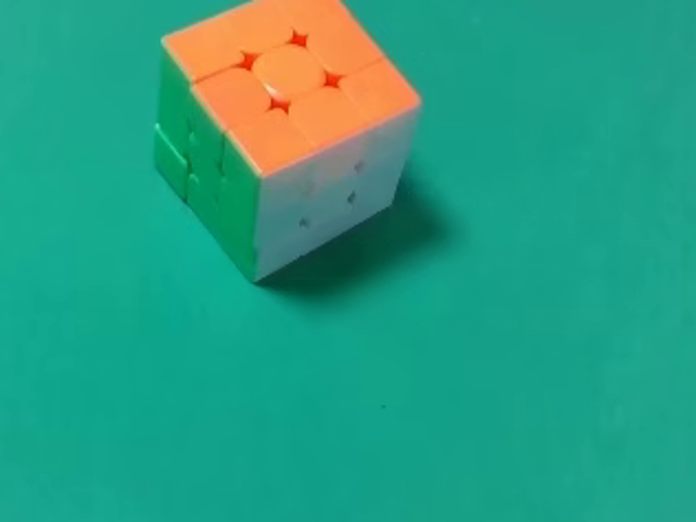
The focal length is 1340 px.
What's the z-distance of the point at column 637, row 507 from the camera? 35.6 centimetres.
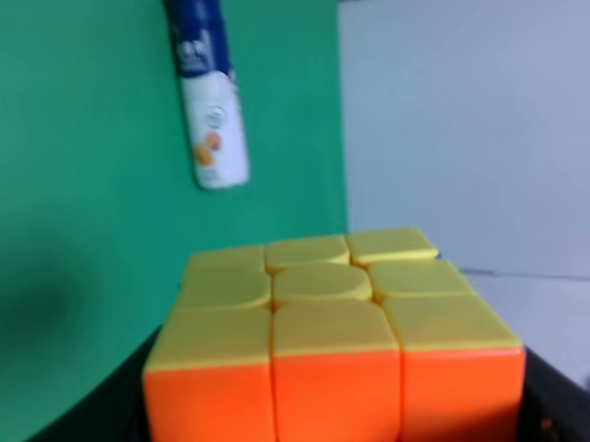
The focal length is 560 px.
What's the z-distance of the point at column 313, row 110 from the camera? 66.0 centimetres.
